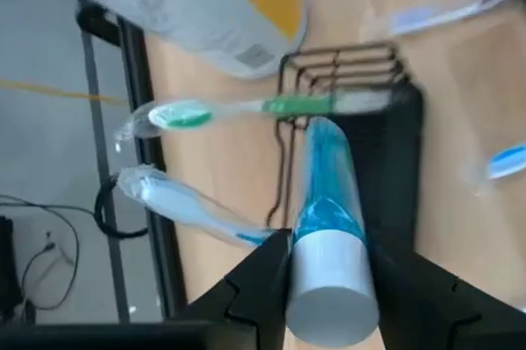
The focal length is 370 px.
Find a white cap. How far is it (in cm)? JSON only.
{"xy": [331, 306], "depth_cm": 8.6}
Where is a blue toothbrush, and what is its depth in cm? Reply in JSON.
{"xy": [515, 158], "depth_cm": 24.9}
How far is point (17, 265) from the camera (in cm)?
192.9
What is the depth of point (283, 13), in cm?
29.8
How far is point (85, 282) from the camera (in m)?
1.687
